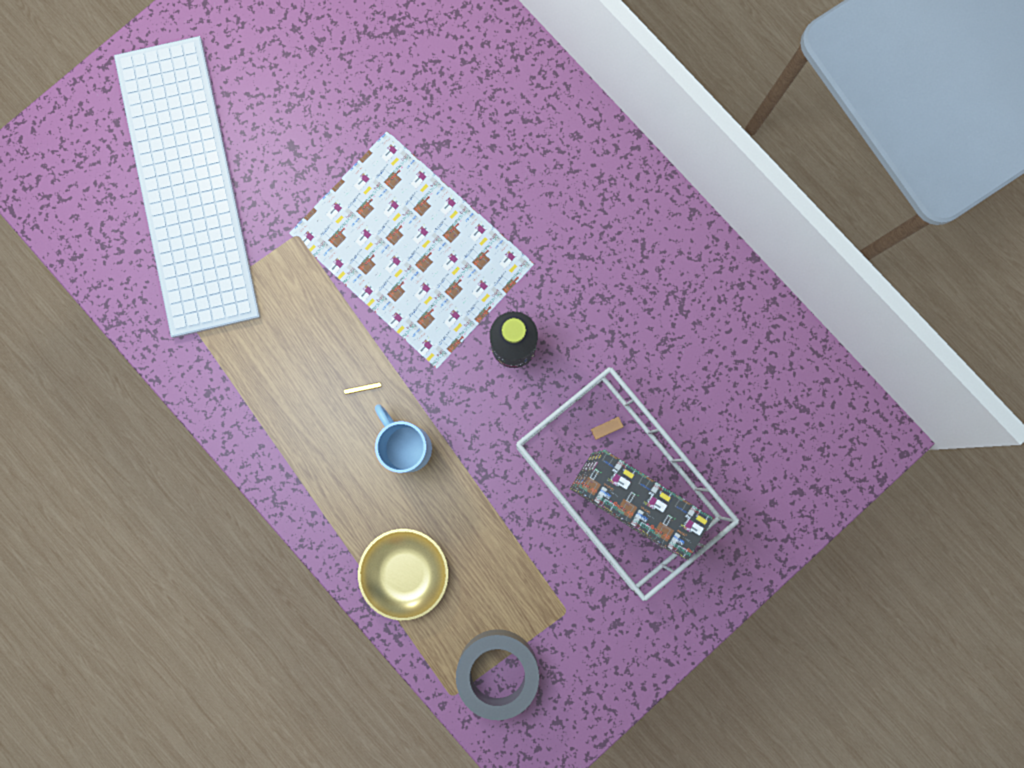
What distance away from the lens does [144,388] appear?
2130 millimetres

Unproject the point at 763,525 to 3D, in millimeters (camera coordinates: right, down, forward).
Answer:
(360, 202, 1366)

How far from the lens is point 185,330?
1378mm

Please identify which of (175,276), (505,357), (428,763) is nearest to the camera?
(505,357)

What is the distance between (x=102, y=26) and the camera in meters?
2.21

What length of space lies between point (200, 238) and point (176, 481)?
88.8 cm

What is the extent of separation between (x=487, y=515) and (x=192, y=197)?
0.63 metres

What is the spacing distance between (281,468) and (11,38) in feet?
4.89

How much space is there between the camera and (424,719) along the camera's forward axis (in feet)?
6.77

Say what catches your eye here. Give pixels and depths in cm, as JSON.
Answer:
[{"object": "bottle", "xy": [513, 339], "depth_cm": 123.5}, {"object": "mug", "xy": [401, 444], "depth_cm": 137.2}]

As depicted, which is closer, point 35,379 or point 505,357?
point 505,357

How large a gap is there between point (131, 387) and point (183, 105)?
0.91 meters

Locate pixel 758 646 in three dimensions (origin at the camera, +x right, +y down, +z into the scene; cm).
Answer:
(53.6, 57.1, 207.6)

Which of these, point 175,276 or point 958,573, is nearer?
point 175,276

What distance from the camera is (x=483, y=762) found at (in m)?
1.34

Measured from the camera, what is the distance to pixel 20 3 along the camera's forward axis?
221.4 cm

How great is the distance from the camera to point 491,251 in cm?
140.3

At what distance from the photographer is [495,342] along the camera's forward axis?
1273 millimetres
